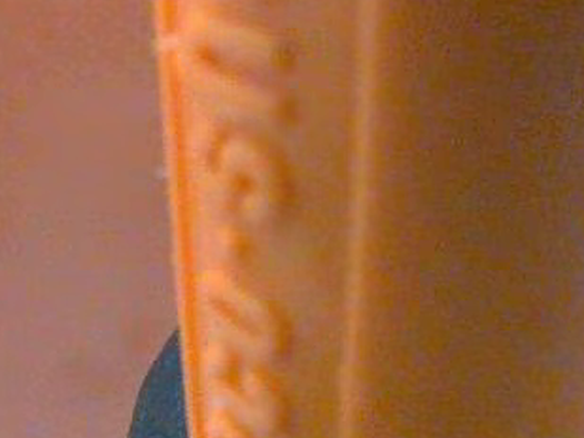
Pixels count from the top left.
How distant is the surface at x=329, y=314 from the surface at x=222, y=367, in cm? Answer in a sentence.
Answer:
Going straight from the surface at x=222, y=367 to the surface at x=329, y=314 covers 1.3 centimetres.
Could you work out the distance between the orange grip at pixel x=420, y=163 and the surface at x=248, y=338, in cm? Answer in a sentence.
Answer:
distance from the orange grip at pixel x=420, y=163 to the surface at x=248, y=338 is roughly 2.3 centimetres
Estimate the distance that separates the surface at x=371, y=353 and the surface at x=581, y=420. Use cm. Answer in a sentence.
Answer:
Measured in 3D, the distance from the surface at x=371, y=353 to the surface at x=581, y=420 is 1.7 centimetres.
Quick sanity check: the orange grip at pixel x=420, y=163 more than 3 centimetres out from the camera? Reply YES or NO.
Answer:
YES.
